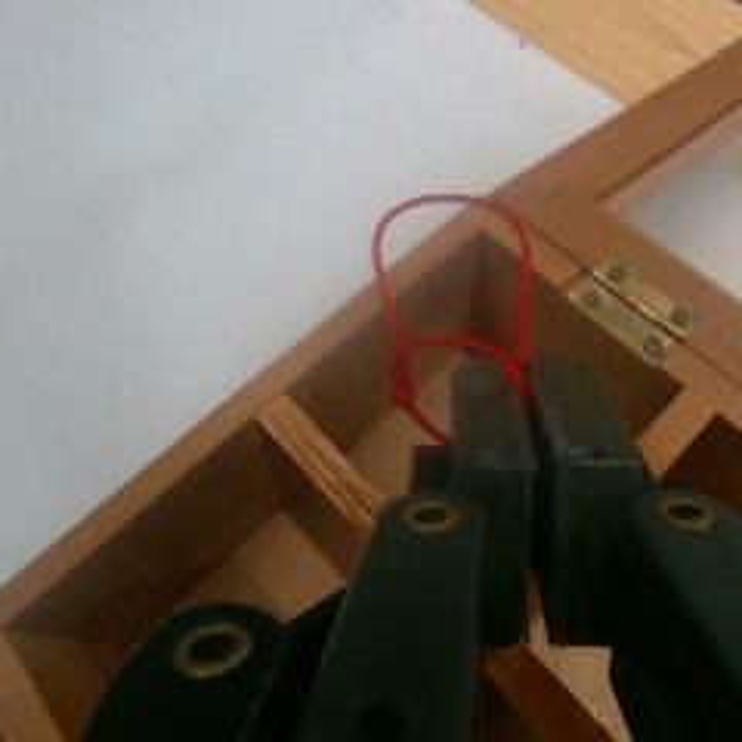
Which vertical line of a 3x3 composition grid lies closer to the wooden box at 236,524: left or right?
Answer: Left
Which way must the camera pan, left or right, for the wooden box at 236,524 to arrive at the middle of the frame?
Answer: Left
